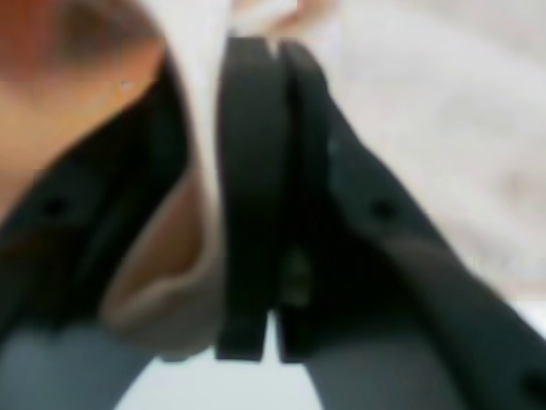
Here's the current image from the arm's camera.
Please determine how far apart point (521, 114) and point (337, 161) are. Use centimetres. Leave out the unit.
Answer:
13.8
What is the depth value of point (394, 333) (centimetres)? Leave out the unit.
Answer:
7.8
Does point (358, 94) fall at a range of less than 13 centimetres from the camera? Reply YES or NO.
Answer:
NO
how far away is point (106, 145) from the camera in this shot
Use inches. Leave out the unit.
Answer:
3.8
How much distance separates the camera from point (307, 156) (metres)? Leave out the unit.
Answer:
0.095
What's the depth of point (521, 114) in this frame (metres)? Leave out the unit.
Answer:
0.216
